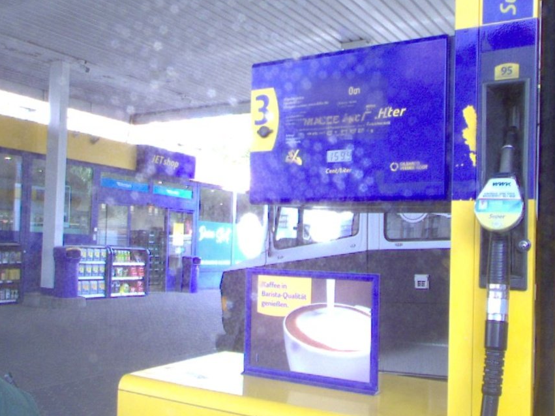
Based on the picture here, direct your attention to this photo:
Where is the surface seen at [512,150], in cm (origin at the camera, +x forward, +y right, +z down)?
(129, 47, -11)

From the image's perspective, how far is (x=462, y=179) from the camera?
1.21 metres

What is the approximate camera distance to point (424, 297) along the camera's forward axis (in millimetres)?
5400

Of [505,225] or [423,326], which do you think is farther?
[423,326]

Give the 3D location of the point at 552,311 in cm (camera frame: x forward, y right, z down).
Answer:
(489, 208, 75)

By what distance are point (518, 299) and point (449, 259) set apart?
151 inches

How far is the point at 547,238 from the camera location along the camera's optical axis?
4.06 feet

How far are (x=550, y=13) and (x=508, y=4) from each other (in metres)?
0.18

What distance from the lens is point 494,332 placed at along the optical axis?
5078 millimetres

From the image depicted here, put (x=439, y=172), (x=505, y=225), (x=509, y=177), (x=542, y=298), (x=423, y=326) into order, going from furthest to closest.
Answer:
1. (x=423, y=326)
2. (x=542, y=298)
3. (x=509, y=177)
4. (x=439, y=172)
5. (x=505, y=225)

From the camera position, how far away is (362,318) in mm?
5676

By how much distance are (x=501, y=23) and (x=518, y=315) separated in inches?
168

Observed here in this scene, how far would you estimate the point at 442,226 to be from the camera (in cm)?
122

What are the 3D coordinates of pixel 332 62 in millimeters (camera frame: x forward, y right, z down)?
(1388, 125, -298)

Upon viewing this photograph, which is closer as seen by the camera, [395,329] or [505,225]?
[505,225]

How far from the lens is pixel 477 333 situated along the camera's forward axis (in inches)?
202

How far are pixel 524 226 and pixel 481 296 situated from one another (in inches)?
164

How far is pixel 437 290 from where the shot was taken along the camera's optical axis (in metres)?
5.33

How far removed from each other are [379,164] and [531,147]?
336 mm

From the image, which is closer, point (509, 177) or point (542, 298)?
point (509, 177)

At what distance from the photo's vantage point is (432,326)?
5.32m

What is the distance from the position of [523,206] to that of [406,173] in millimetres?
218

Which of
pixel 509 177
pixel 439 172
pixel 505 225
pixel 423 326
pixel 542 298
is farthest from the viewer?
pixel 423 326
